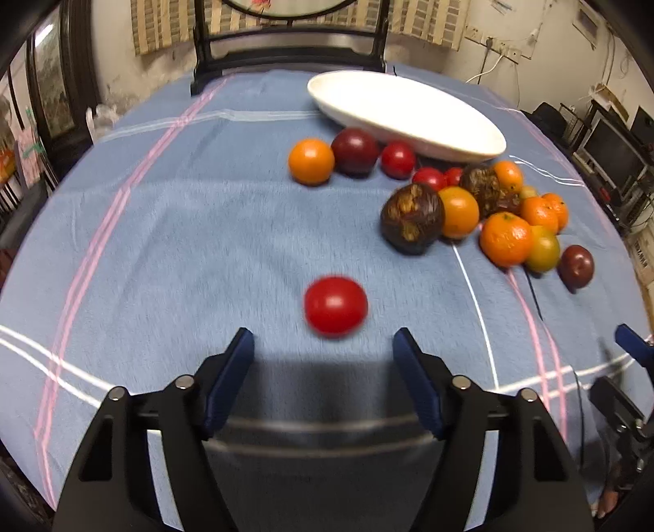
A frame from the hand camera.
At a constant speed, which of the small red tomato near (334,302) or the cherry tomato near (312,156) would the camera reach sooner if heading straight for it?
the small red tomato

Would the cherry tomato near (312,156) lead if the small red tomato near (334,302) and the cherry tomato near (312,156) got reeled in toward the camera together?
no

